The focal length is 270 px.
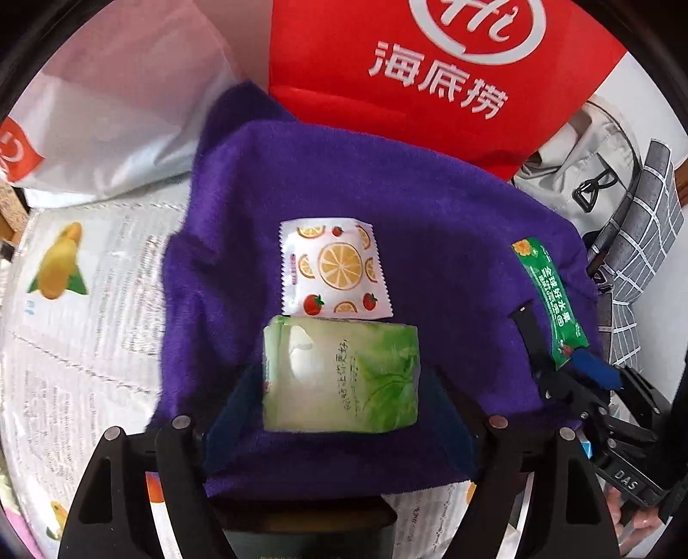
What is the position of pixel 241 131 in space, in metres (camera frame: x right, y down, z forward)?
(-0.062, -0.106, 0.136)

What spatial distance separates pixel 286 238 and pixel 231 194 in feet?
0.135

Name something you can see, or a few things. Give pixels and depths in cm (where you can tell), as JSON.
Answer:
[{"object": "purple towel", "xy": [430, 207], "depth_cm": 18.2}, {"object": "white plastic bag", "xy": [121, 121]}, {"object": "red paper bag", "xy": [430, 65]}, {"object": "orange-print sachet", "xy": [336, 267], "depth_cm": 15.2}, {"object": "green tissue pack", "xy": [340, 374], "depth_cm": 11.2}]

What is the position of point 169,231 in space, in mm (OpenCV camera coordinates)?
(-113, -44, 145)

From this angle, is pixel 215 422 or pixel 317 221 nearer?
pixel 215 422

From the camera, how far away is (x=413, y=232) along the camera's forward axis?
17.7cm

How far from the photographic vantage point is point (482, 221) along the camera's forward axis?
0.195m

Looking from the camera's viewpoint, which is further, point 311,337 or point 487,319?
point 487,319

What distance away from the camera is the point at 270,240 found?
146mm

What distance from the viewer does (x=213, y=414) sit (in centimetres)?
7.4

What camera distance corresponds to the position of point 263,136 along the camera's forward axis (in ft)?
0.454

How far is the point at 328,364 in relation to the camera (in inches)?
4.40

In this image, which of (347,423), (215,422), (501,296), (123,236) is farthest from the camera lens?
(501,296)

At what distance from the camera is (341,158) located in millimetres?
155

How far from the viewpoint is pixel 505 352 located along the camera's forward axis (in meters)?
0.169

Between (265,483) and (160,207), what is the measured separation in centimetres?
18.1

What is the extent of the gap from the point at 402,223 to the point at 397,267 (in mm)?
34

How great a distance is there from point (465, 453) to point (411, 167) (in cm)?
17.3
